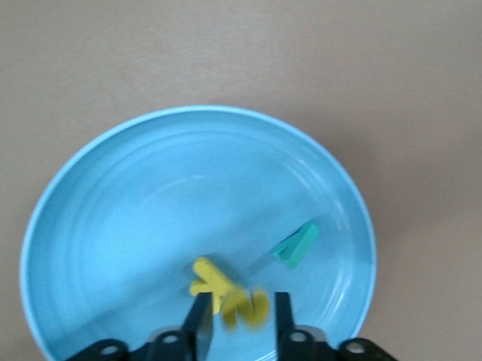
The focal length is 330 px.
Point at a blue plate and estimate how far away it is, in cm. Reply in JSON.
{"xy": [115, 225], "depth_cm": 19.1}
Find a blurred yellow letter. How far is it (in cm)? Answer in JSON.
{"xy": [244, 305], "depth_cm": 15.3}
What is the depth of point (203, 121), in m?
0.18
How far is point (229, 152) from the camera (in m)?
0.19
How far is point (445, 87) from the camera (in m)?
0.21
